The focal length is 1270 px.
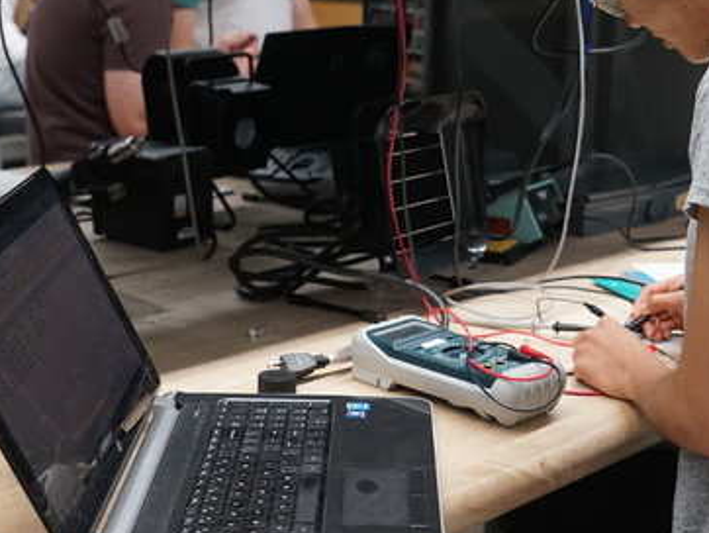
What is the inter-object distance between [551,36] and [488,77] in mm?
128

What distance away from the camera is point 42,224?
119cm

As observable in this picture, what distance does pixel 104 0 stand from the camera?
109 inches

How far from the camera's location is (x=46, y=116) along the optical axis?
9.54ft

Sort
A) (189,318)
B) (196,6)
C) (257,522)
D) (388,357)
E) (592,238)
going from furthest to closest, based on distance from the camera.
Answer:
(196,6) > (592,238) > (189,318) > (388,357) > (257,522)

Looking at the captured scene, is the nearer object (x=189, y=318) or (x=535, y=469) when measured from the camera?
(x=535, y=469)

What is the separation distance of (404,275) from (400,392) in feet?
1.35

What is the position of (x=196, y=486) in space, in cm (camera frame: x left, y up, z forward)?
(13, -19, 110)

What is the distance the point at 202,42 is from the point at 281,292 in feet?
7.85

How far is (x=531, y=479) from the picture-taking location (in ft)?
3.89

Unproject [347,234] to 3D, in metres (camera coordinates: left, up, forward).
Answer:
(0.01, 0.05, 1.85)

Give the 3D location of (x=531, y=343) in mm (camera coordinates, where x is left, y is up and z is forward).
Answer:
(-213, -93, 1516)

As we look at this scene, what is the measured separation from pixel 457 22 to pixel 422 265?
52cm

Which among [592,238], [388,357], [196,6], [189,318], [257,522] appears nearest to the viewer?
[257,522]

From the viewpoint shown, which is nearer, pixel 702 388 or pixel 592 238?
pixel 702 388

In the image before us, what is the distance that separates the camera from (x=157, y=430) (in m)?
1.22

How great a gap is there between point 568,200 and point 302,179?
2.20 feet

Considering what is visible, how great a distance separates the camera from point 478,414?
4.25 feet

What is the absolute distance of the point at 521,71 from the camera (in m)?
2.14

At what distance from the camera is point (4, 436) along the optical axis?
36.4 inches

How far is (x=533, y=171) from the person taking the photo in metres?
2.01

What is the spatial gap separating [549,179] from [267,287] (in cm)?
55

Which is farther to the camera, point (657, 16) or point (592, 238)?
point (592, 238)
